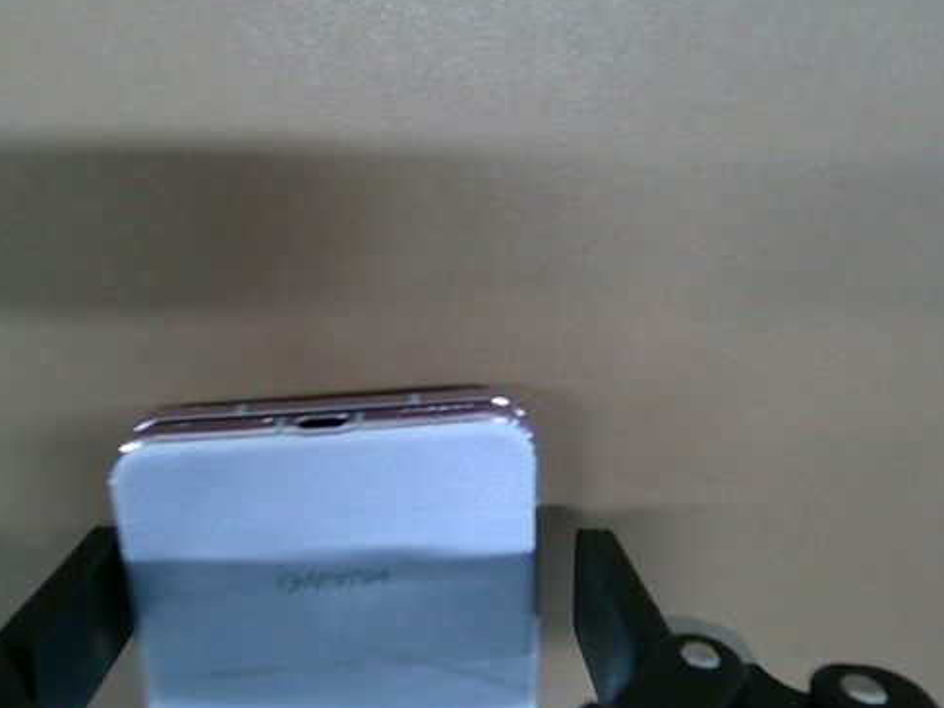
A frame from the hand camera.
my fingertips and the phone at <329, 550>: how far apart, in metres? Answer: 0.033 metres
